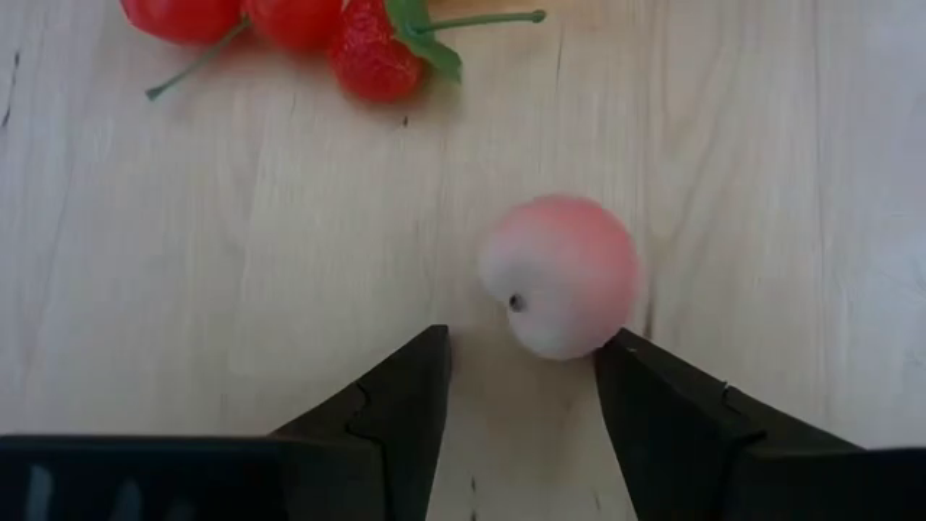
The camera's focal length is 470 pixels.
I need the width of the pink ball. Measure in cm. Just the number.
Answer: 2.9
So how far away from us is the pink ball in this picture? Measure in cm. Just the number.
Answer: 8.7
